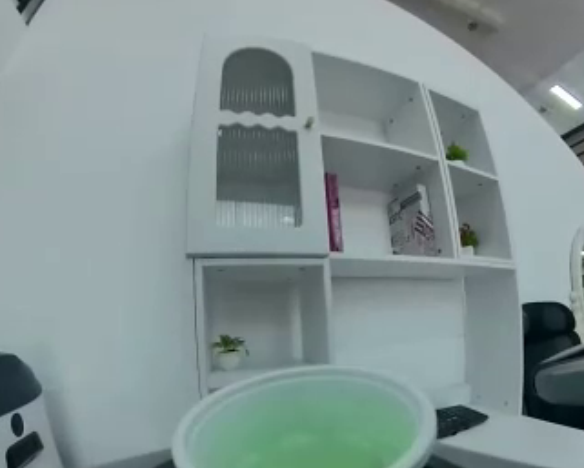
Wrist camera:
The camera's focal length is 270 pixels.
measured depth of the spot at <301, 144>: 65 cm
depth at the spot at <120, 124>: 91 cm
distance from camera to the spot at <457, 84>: 135 cm
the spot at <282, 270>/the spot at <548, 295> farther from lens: The spot at <548, 295>
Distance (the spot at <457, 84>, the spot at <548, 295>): 121 cm
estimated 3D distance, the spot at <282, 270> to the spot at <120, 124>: 82 cm
